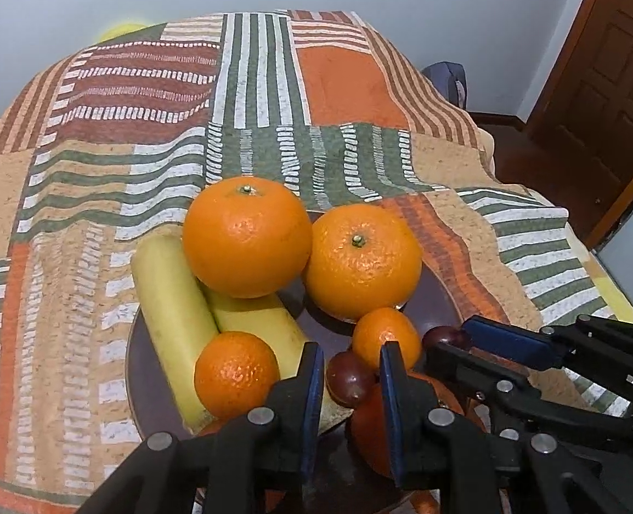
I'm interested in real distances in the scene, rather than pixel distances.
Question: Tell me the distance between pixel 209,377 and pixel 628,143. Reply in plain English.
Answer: 202 cm or so.

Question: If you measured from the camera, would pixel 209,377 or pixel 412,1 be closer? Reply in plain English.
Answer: Pixel 209,377 is nearer the lens.

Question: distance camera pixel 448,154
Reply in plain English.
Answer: Pixel 448,154 sits about 38 cm away.

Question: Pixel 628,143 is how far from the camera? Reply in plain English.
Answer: 111 cm from the camera.

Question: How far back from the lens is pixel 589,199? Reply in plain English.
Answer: That's 145 cm.

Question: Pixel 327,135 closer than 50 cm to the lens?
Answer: Yes.

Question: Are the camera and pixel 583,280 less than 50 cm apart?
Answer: Yes.

